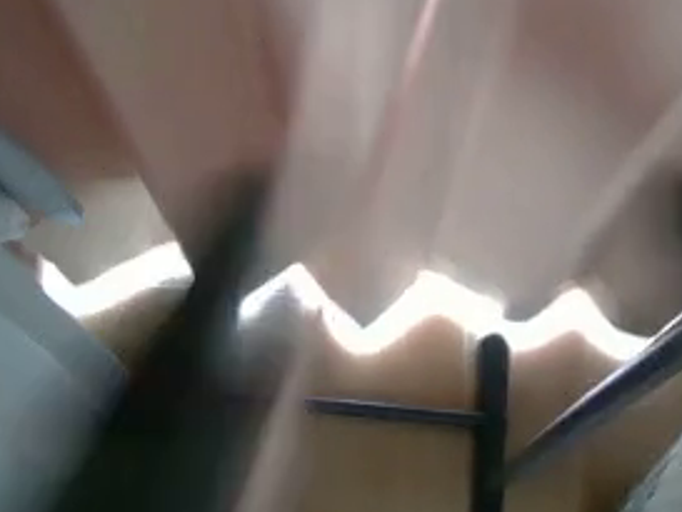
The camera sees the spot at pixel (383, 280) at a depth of 1.03 m.
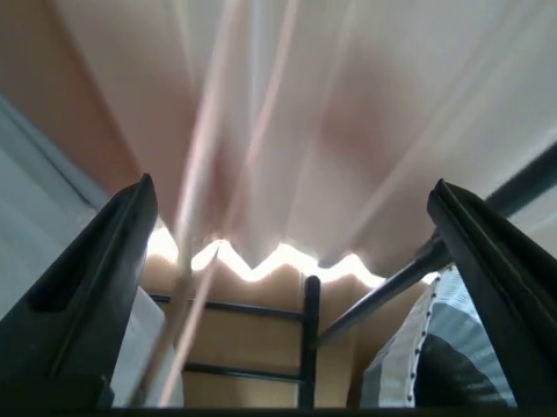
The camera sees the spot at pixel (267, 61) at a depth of 0.45 m.
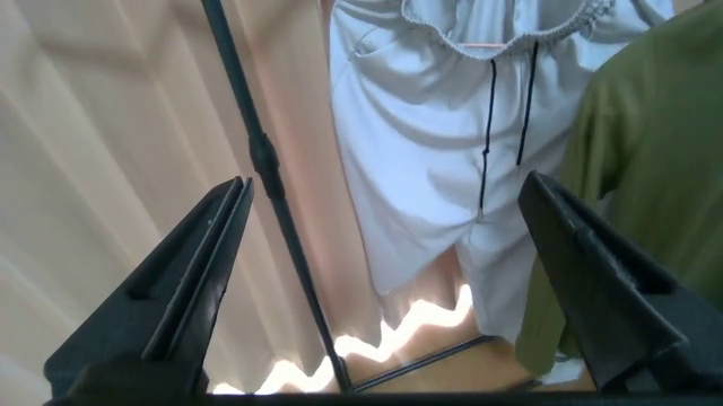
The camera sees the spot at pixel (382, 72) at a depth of 0.56 m.
